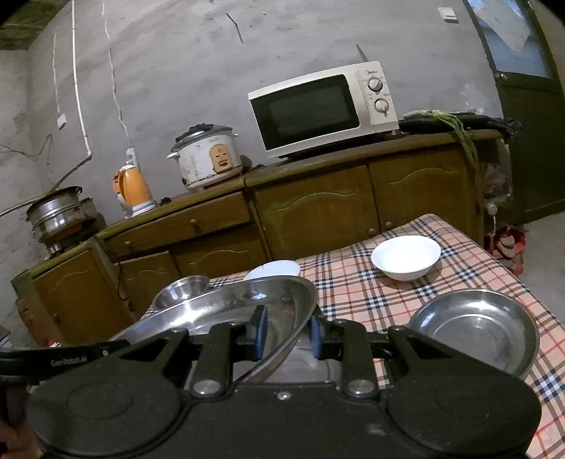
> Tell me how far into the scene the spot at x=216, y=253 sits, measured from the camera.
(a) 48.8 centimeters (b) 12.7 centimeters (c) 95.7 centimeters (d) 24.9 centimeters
(c) 95.7 centimeters
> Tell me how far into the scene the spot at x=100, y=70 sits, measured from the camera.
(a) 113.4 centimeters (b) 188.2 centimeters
(a) 113.4 centimeters
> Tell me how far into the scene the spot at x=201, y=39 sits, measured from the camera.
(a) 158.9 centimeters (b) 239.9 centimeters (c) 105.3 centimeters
(c) 105.3 centimeters
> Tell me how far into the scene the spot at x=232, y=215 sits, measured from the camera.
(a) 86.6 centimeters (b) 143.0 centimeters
(a) 86.6 centimeters
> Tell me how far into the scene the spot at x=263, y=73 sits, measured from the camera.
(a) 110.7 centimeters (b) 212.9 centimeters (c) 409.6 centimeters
(a) 110.7 centimeters
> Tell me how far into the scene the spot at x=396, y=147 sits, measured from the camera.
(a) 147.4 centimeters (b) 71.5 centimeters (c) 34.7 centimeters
(b) 71.5 centimeters
